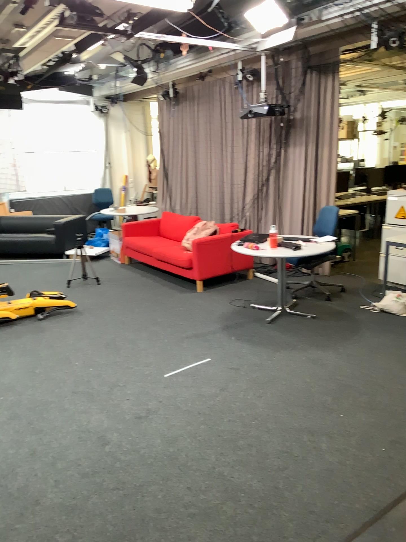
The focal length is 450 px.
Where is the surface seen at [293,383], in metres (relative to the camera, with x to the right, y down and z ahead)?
(0.65, 0.84, 3.19)

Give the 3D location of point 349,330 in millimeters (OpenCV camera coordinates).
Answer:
(1335, 593, 4094)

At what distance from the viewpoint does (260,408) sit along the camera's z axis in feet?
9.50

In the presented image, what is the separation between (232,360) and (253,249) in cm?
115

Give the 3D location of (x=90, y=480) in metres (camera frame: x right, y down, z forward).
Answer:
(-0.57, 1.10, 2.30)

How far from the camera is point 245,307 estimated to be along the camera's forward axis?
4.81 meters

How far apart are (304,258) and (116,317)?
1984 millimetres

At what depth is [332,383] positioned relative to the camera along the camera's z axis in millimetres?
3170

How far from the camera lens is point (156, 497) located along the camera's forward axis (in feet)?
7.12

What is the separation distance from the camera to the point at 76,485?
2.27 metres

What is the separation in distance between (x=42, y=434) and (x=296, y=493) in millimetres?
1510

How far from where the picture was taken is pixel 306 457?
2410mm

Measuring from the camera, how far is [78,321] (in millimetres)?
4547

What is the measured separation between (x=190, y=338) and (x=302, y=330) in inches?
40.6

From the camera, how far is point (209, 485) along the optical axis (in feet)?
7.34

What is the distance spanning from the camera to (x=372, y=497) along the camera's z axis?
6.98 ft

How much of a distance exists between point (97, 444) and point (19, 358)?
1.52 metres

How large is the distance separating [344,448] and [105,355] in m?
2.05

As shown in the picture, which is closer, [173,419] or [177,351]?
[173,419]
